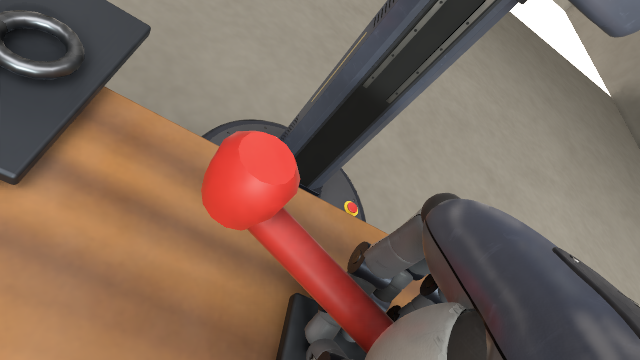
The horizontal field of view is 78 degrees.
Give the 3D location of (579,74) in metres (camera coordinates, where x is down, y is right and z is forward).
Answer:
(-1.299, 3.195, 4.854)

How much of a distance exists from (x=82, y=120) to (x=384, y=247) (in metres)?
0.16

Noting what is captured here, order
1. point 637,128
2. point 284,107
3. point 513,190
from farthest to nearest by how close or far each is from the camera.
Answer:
point 637,128 → point 513,190 → point 284,107

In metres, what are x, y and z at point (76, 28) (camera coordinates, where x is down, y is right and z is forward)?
(-0.080, -0.129, 0.209)

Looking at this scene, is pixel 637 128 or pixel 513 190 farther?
pixel 637 128

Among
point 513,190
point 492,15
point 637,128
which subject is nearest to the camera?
point 492,15

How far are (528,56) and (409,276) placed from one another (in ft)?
14.90

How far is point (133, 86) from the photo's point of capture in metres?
1.26

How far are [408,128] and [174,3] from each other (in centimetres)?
121.3

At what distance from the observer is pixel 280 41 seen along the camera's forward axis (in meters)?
1.82

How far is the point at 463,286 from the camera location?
0.323 feet

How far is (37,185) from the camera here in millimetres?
168

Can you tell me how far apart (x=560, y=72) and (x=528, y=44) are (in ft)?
1.69

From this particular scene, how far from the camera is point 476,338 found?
0.285 ft

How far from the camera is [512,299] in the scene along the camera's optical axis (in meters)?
0.09

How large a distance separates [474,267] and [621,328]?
3.1cm

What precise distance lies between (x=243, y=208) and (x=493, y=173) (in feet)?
7.81

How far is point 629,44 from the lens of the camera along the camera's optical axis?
531.8 centimetres

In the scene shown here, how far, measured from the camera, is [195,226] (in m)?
0.20

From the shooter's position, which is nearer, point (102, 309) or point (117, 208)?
point (102, 309)

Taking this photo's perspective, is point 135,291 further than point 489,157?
No

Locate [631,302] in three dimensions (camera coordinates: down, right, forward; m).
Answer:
(0.027, 0.068, 0.086)

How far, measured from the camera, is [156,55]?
4.513 ft
